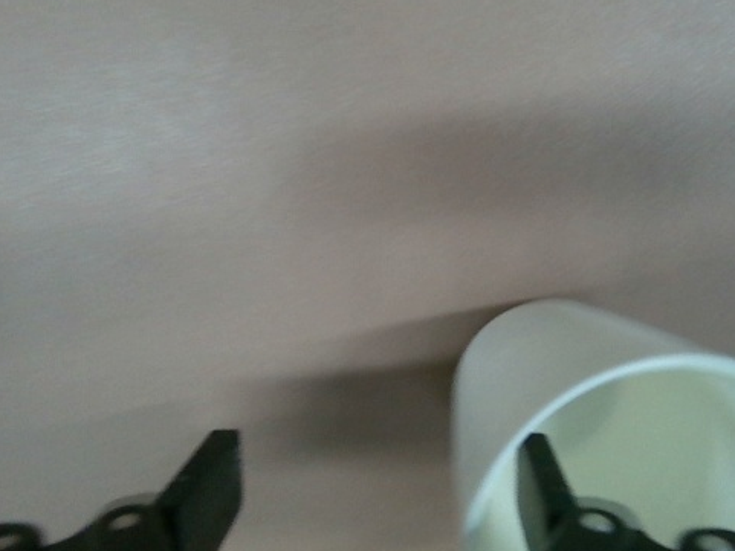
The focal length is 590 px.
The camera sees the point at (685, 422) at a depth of 161 millimetres.
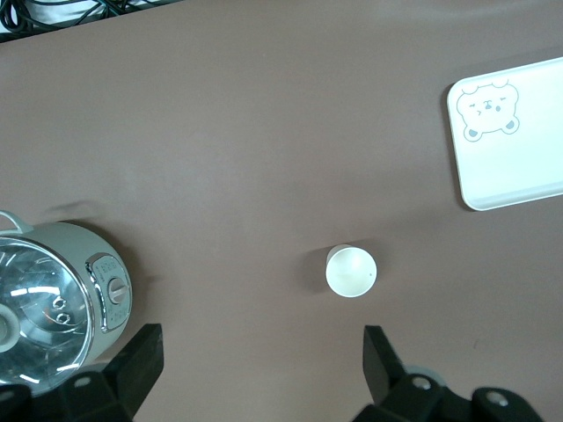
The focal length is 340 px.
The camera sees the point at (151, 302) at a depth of 617 millimetres.
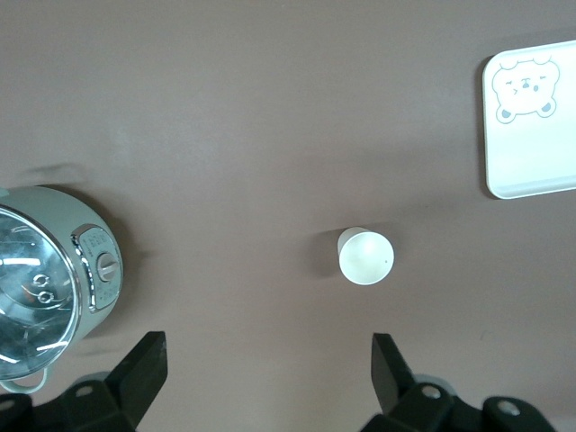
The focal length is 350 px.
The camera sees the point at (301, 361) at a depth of 610 millimetres.
